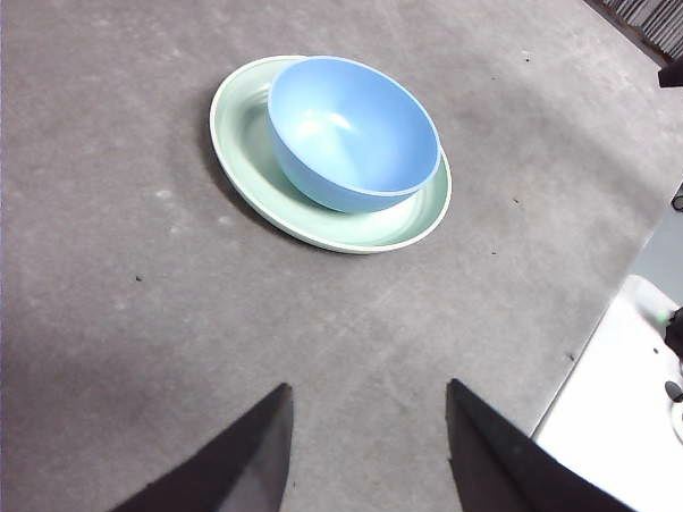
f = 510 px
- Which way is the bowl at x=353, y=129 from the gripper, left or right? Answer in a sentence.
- The lateral correction needed for the bowl at x=353, y=129 is to the left.
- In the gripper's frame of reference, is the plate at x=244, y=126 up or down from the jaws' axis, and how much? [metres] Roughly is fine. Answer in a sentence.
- In the gripper's own frame, the vertical correction needed to align with the plate at x=244, y=126 is 0.04 metres up.
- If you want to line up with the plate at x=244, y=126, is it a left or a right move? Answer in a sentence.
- Measured against the claw, the plate at x=244, y=126 lies left.
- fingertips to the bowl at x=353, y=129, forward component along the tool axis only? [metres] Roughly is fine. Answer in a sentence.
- To be level with the bowl at x=353, y=129, the gripper must still advance 0.36 metres.
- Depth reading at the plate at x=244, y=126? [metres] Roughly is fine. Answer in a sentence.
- Along the camera's viewing axis, the plate at x=244, y=126 is 0.41 metres out.
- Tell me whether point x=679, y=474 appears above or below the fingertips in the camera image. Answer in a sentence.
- In the camera image, point x=679, y=474 is below the fingertips.
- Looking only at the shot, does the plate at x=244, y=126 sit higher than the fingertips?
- Yes.
